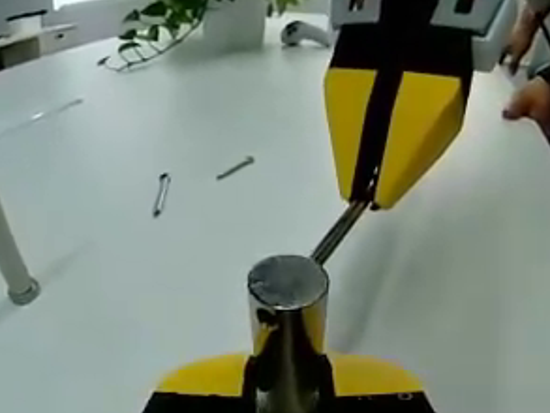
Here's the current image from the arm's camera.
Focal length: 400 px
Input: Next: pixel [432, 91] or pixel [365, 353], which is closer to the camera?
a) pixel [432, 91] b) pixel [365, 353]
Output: a
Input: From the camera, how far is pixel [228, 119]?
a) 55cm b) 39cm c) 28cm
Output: b
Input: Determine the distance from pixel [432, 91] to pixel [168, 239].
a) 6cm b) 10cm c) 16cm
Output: c
